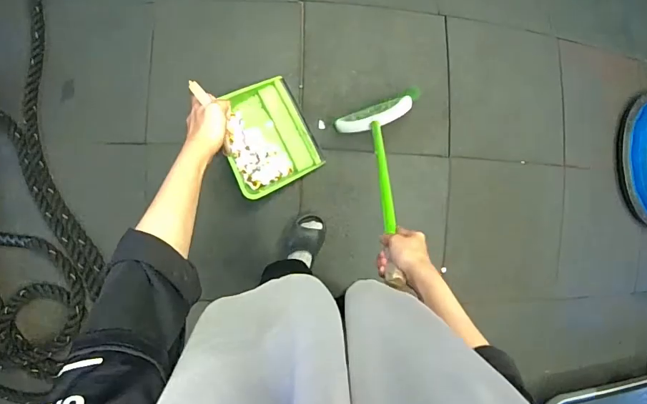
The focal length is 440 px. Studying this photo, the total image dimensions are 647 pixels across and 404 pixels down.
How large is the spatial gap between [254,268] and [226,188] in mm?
260

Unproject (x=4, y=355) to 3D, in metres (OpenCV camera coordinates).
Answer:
(-1.083, 0.554, 1.168)

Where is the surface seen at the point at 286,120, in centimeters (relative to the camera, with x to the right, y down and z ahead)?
(-11.0, -24.8, 133.2)

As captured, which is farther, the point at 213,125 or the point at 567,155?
the point at 567,155

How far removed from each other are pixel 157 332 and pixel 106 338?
41mm

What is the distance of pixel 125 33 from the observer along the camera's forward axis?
1.253 metres

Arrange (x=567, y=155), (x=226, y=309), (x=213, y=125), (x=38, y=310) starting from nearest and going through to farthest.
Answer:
(x=226, y=309) < (x=213, y=125) < (x=38, y=310) < (x=567, y=155)

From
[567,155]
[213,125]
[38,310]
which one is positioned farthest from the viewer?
[567,155]

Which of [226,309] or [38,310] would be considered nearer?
[226,309]

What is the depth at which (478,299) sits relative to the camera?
1434 millimetres

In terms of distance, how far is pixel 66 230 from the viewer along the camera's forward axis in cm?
121.5

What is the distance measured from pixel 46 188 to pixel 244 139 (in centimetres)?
66.0

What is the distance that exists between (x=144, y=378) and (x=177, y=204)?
8.19 inches

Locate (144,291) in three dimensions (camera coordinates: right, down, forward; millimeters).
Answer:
(-145, 75, 335)

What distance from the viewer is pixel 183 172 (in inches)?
18.60

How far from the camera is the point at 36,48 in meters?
1.188

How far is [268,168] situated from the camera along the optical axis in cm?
132.4

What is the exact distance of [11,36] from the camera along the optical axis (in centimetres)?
116.9

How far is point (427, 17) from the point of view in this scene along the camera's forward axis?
1387 millimetres

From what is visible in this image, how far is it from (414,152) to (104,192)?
3.254ft

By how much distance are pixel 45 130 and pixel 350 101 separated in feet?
3.247

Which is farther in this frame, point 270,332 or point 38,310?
point 38,310

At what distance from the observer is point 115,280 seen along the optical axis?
0.328 meters
